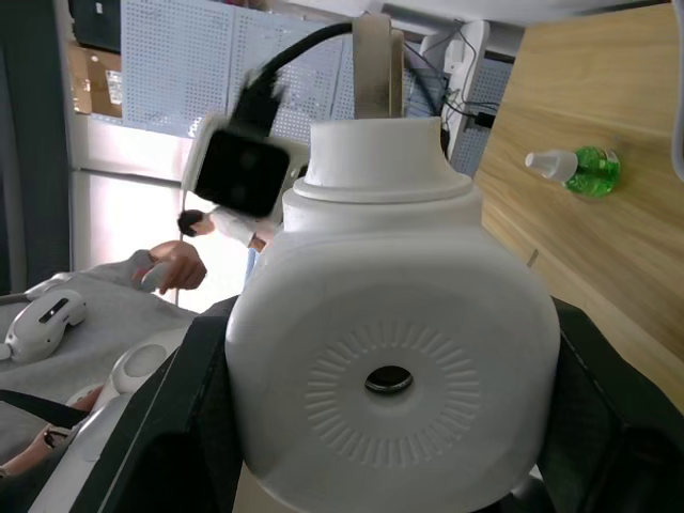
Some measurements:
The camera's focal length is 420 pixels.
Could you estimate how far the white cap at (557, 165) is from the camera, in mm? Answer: The z-distance from the camera to the white cap at (557, 165) is 376 mm.
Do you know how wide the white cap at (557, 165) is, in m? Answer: The white cap at (557, 165) has a width of 0.026 m.
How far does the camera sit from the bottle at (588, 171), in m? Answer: The z-distance from the camera to the bottle at (588, 171) is 0.368 m.
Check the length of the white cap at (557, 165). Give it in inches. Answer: From one end to the other, the white cap at (557, 165) is roughly 1.8 in.
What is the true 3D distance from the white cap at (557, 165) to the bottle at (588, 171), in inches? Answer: A string stretched from the white cap at (557, 165) to the bottle at (588, 171) would measure 1.0 in.
